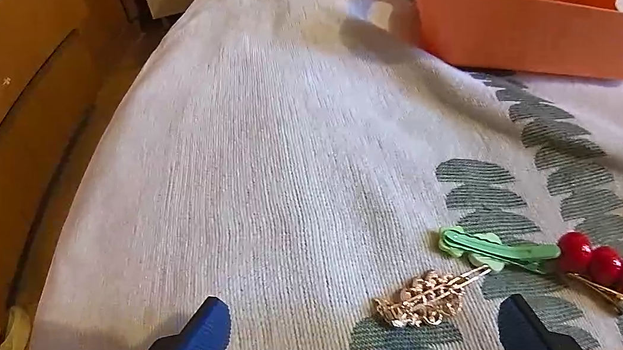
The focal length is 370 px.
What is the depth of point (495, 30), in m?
0.20
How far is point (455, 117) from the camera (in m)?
0.21
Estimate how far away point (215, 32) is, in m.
0.28
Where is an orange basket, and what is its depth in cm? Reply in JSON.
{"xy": [527, 7], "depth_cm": 18.3}
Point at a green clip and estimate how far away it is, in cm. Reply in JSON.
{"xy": [492, 250], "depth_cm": 15.4}
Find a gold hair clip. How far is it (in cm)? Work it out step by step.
Pixel: (423, 300)
Edge pixels: (423, 274), (446, 318)
Apparent size = √((446 - 423)² + (318 - 274)²) = 50 px
True size ≈ 2.1 cm
Distance = focal length · true size / apparent size = 370 · 2.1 / 50 = 15.5 cm
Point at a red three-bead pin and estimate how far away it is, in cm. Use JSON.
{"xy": [604, 265], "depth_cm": 13.8}
